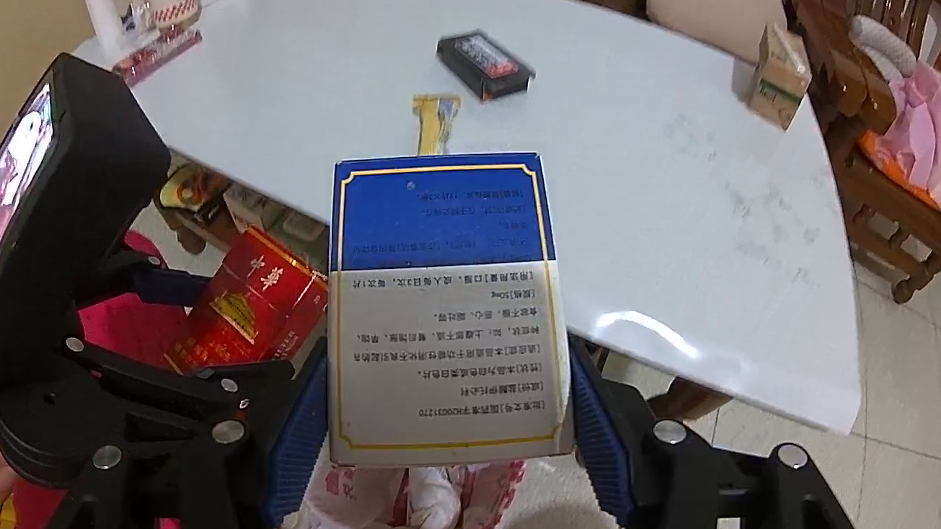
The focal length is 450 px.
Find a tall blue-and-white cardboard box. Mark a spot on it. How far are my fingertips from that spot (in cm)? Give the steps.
Where the fingertips would meet: at (456, 359), depth ≈ 12.9 cm
Tall blue-and-white cardboard box: at (446, 307), depth ≈ 10.7 cm
Forward = object depth - fingertip depth = 10.7 - 12.9 = -2.2 cm
Right of the fingertips ≈ -0.3 cm
Down from the fingertips ≈ -2.0 cm
Straight-line distance = √(forward² + right² + down²) = √((-2.2)² + (-0.3)² + (-2.0)²) = 3.0 cm
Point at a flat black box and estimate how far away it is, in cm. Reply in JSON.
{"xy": [485, 65], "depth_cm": 37.5}
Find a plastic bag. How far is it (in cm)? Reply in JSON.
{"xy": [425, 517], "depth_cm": 54.6}
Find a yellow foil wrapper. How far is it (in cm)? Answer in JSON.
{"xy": [435, 122], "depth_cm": 30.8}
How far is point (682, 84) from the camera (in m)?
0.425
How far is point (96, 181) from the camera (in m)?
0.073
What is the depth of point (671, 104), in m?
0.398
